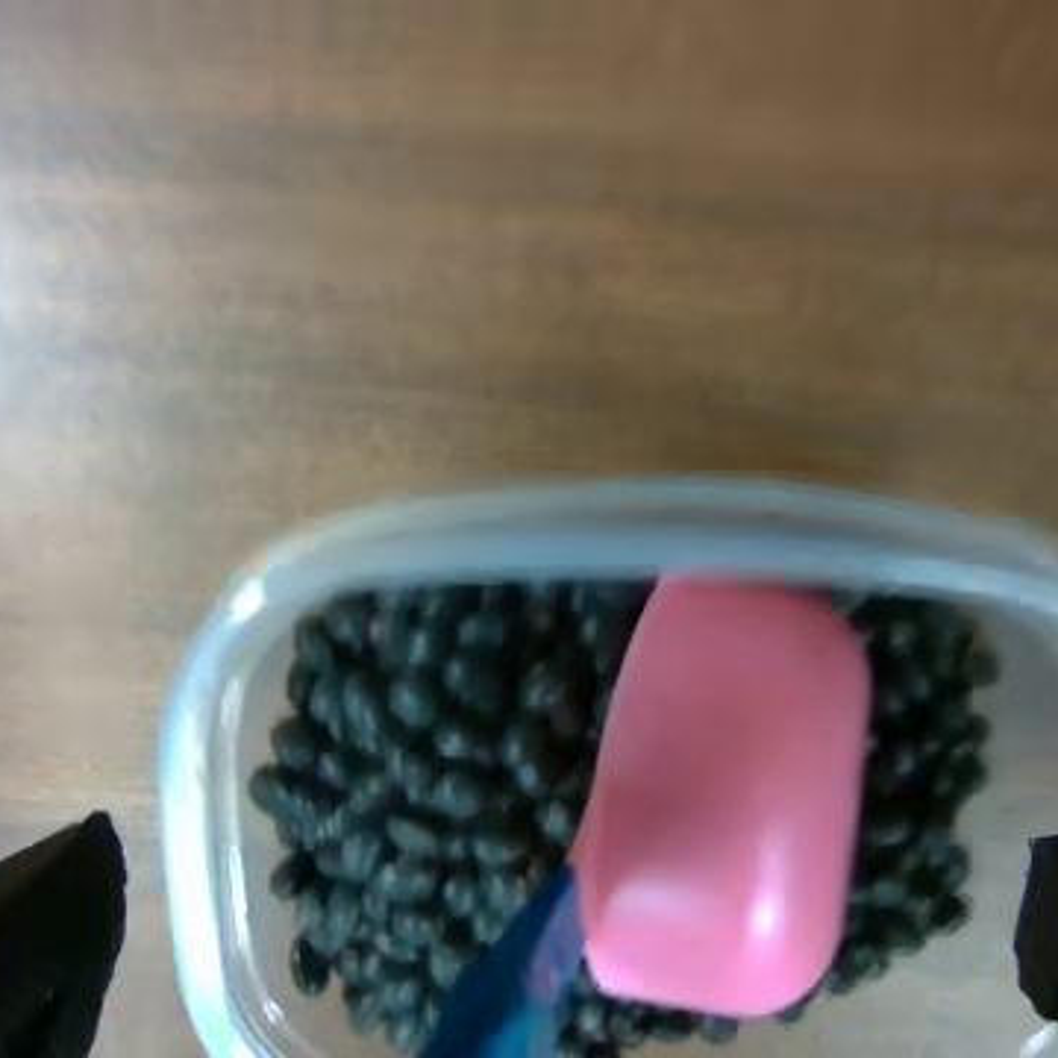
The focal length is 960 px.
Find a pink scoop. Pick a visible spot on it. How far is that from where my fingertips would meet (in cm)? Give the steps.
Where the fingertips would meet: at (584, 877), depth ≈ 9.5 cm
Pink scoop: at (721, 794), depth ≈ 14.7 cm
Forward = object depth - fingertip depth = 14.7 - 9.5 = 5.2 cm
Right of the fingertips ≈ 2.1 cm
Down from the fingertips ≈ 0.6 cm
Straight-line distance = √(forward² + right² + down²) = √(5.2² + 2.1² + 0.6²) = 5.6 cm
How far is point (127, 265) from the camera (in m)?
0.202
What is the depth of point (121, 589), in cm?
21.8
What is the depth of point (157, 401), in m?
0.209
